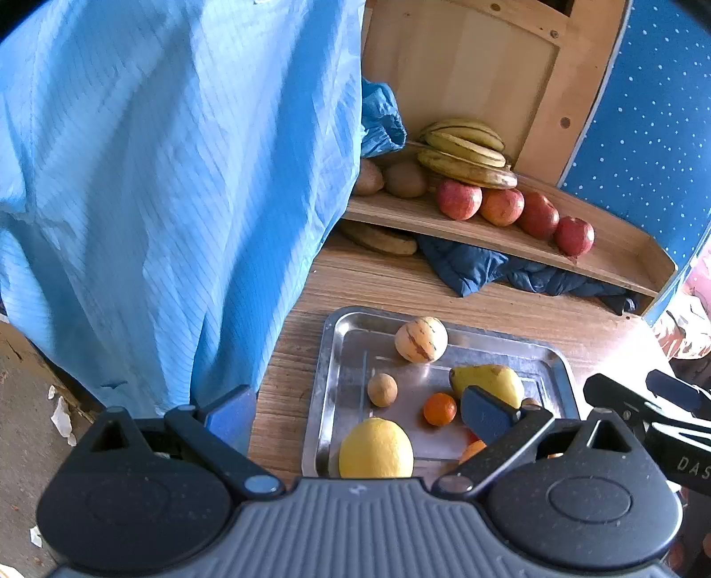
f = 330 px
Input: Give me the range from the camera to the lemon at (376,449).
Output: 0.194 m
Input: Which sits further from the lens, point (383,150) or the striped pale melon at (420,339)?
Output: point (383,150)
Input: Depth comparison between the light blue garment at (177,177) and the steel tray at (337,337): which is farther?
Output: the steel tray
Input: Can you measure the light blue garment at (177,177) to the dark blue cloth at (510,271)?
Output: 0.394 m
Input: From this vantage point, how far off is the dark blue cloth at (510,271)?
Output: 0.401 m
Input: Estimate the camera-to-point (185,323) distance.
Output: 0.186 m
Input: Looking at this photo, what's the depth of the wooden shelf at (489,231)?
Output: 0.377 m
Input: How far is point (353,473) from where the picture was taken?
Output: 0.192 m
